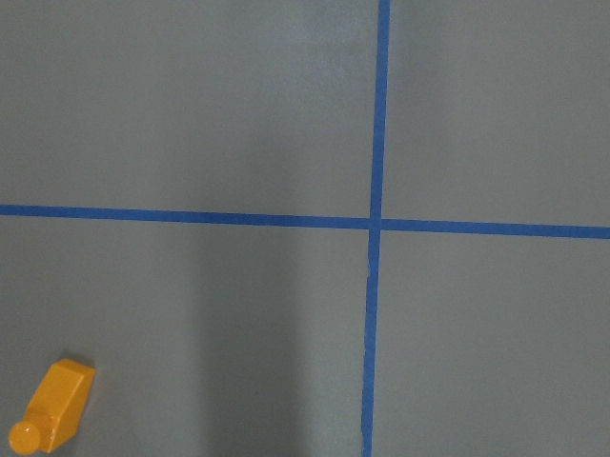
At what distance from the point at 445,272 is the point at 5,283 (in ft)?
1.305

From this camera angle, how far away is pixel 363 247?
38.3 cm

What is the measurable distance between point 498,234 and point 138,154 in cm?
32.5

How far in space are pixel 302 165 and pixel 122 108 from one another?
173 millimetres

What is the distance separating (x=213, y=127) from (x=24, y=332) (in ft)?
0.840

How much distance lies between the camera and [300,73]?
1.284 ft

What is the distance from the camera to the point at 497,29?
1.249 feet

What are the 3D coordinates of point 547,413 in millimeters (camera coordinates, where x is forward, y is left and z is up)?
(369, -203, -157)

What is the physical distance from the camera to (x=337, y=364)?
382 millimetres

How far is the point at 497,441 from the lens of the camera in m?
0.371

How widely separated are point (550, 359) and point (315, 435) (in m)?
0.210

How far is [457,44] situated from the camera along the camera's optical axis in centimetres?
38.3

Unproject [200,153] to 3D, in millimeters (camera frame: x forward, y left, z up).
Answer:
(396, 95, 66)

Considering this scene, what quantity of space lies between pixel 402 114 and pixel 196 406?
31.4cm

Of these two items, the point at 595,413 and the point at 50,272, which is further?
the point at 50,272

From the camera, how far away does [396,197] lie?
0.383 metres

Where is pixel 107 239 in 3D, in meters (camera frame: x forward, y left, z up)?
(0.399, 0.180, -0.011)

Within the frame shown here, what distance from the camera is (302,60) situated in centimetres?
39.2

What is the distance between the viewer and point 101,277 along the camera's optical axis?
0.399m
